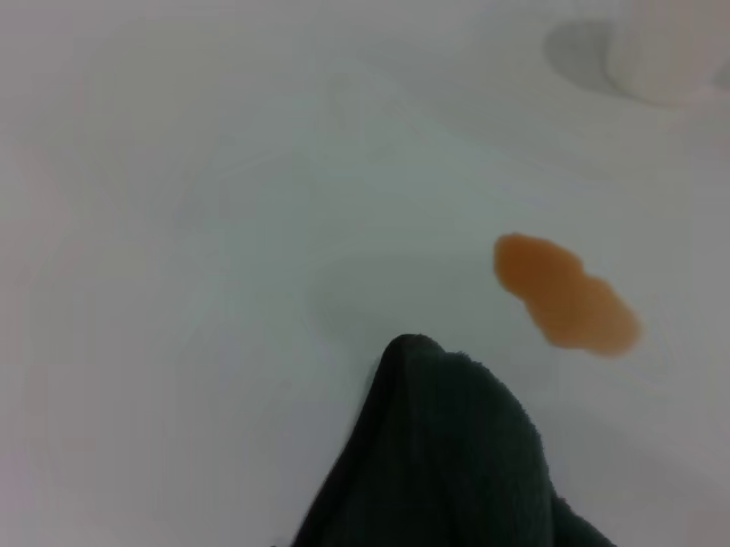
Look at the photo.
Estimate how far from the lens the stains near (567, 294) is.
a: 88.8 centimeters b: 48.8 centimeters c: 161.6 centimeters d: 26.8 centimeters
d: 26.8 centimeters
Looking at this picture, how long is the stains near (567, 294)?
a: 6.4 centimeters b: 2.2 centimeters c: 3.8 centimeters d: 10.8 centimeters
a: 6.4 centimeters
